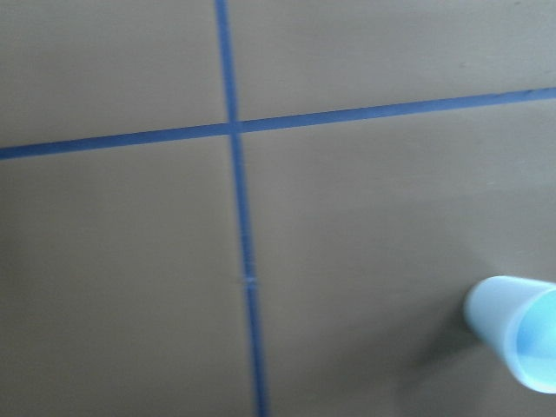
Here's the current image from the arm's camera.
> Estimate how far from the lens point (281, 180) is. Use centimeters.
About 35.3 centimetres
> From where this photo was taken, how far away is point (185, 355)? Use centimeters.
About 35.5 centimetres
> Depth reading at point (10, 136)? Use centimeters.
About 33.9 centimetres
> Could you tell me how far apart point (208, 249) and point (281, 180) really are? Use centimeters.
About 8.8 centimetres
> Taking depth into account, what's the distance between point (272, 272) and point (239, 403)? Use centimeters.
About 12.1 centimetres
